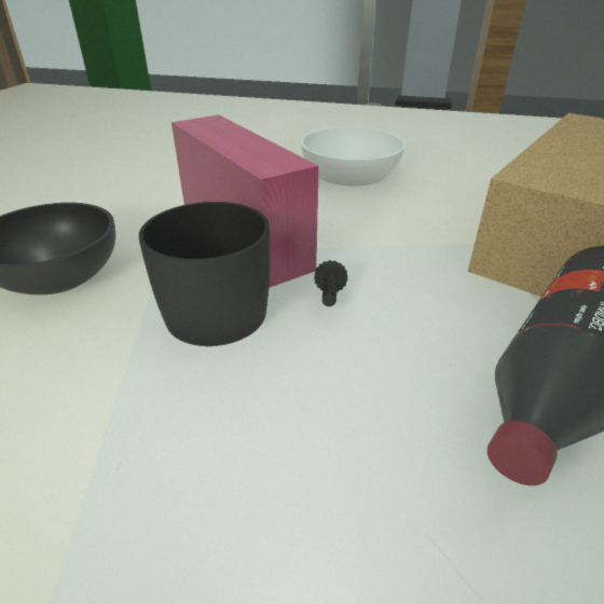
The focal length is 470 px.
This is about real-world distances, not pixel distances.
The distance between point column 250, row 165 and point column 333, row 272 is 111 mm.
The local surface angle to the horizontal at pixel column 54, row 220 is 74°.
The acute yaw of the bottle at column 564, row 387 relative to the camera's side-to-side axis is 51°.
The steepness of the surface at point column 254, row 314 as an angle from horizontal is 83°.
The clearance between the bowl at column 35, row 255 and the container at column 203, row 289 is 61 mm.
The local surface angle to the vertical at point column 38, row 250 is 48°.
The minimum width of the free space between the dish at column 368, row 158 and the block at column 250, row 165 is 119 mm.
